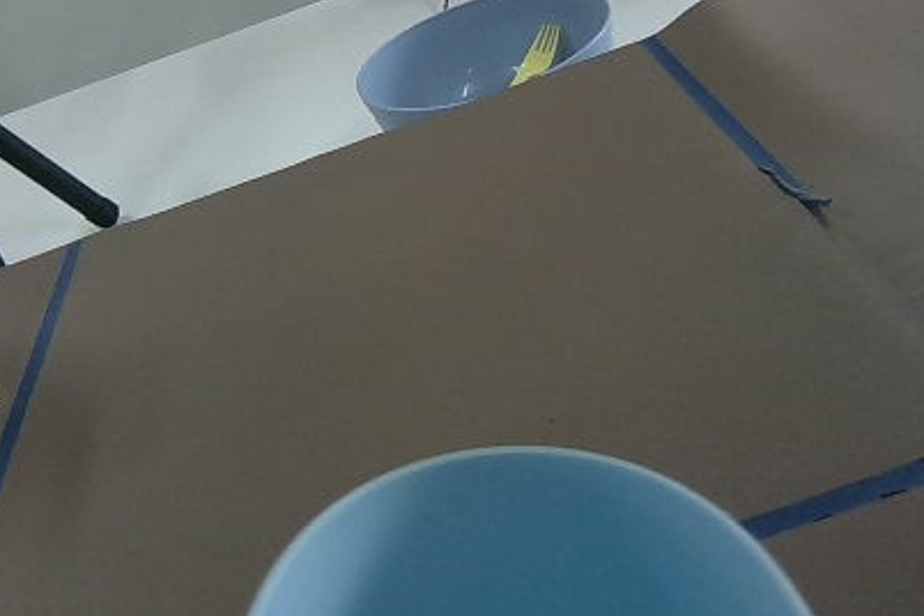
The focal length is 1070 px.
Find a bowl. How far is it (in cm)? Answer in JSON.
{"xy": [453, 58], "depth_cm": 86.5}
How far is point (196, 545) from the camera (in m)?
0.42
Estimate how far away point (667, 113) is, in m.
0.60
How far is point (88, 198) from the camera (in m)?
0.94
